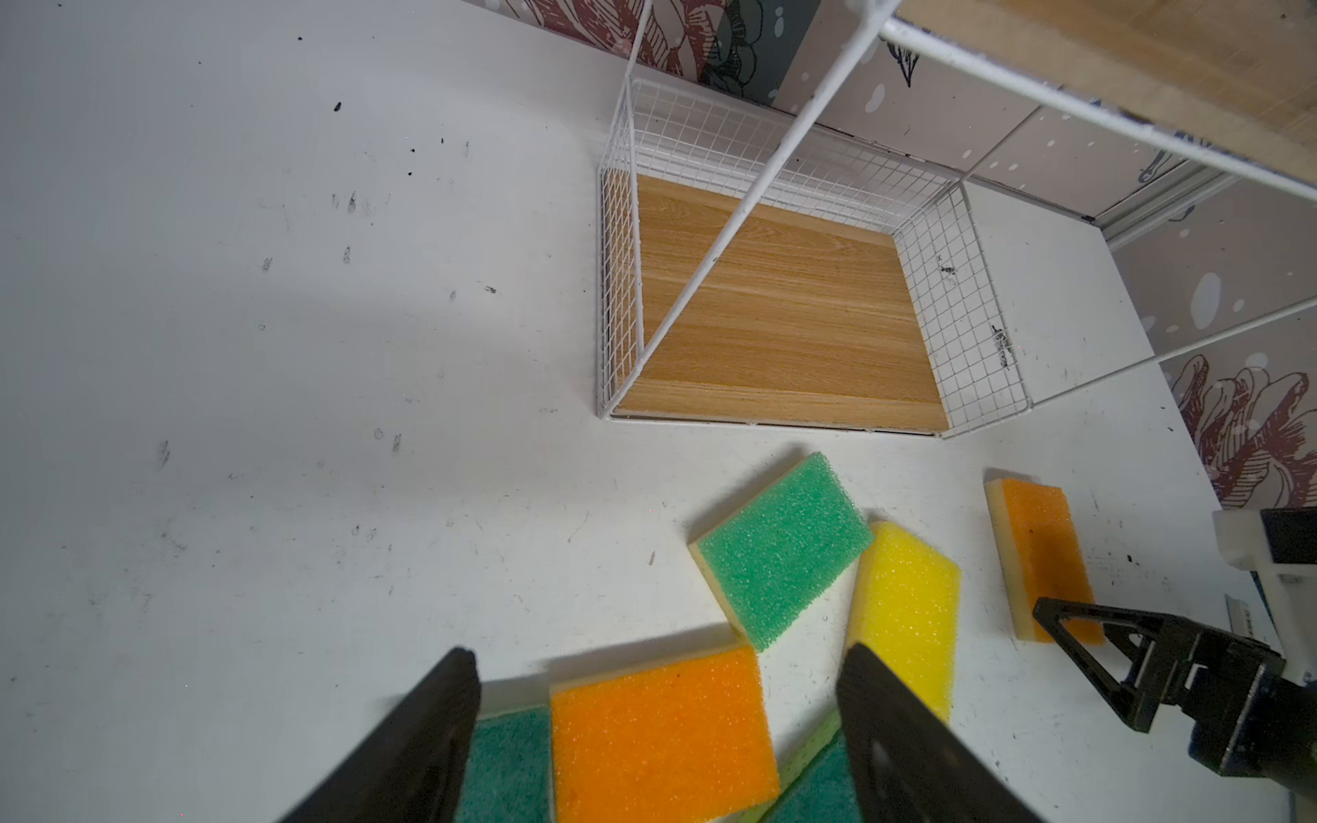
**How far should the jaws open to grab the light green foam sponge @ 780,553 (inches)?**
around 2.8 inches

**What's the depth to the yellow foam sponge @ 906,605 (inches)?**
around 12.2 inches

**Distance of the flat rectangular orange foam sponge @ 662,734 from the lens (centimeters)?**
around 23.7 centimeters

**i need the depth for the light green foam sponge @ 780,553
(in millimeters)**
around 293 millimeters

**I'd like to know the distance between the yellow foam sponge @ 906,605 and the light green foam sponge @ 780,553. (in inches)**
around 3.9 inches

